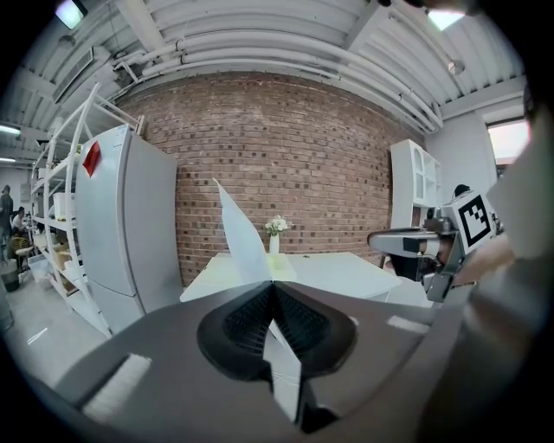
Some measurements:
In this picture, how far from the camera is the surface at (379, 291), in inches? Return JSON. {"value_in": 22.6}
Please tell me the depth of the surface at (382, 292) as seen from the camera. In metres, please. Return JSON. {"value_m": 0.592}
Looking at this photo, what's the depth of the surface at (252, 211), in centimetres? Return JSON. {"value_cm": 104.2}
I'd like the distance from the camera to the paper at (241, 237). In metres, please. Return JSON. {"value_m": 0.132}
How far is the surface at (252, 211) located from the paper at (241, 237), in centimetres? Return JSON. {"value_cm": 92.5}
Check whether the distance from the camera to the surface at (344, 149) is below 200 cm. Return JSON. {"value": true}
